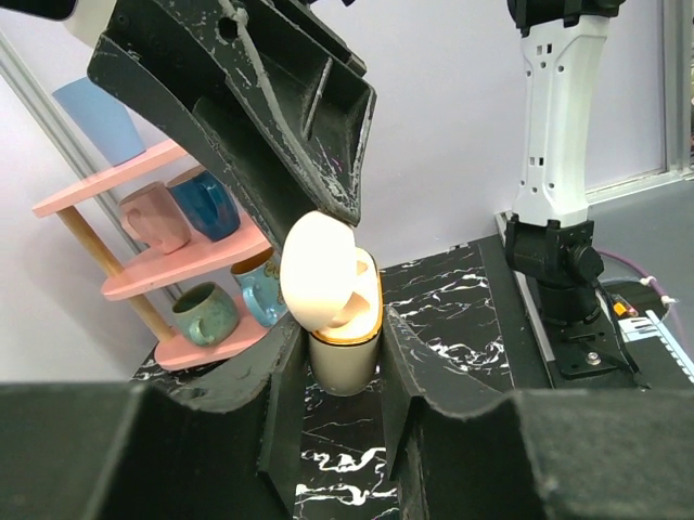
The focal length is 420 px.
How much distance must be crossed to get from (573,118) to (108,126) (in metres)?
0.644

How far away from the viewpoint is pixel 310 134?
0.150 m

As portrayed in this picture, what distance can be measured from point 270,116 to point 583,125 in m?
0.374

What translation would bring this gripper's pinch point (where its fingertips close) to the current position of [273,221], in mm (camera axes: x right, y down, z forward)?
(-25, -35, 5)

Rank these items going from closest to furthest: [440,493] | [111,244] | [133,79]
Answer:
[440,493] < [133,79] < [111,244]

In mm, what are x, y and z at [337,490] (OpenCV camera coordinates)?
(-12, 247, 458)

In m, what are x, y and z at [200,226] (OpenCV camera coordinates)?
(-0.240, -0.060, 0.682)

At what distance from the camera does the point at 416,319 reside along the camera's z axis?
647mm

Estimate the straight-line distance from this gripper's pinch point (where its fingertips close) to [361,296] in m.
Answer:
0.033

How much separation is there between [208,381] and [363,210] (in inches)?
29.71

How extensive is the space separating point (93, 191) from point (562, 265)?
616mm

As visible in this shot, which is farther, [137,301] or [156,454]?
[137,301]

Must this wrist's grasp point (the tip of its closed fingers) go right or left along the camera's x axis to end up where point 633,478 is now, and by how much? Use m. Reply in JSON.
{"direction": "right", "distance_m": 0.022}

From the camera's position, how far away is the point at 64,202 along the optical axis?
62.3cm

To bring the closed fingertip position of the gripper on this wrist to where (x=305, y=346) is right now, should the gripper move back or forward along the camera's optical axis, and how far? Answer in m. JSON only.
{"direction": "back", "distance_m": 0.028}

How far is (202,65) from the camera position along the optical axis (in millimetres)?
160

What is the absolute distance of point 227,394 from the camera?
0.239 feet

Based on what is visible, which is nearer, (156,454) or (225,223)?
(156,454)

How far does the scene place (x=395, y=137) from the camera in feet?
2.451

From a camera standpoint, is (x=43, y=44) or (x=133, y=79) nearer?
(x=133, y=79)

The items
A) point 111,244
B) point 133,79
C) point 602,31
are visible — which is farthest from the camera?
point 111,244

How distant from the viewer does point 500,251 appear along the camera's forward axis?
706mm

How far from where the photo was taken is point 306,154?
0.140 metres

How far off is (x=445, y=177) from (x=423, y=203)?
63 millimetres

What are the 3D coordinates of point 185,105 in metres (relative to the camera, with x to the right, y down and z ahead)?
(-0.065, -0.063, 0.167)

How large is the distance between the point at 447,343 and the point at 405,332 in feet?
1.590

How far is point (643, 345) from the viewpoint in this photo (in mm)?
454
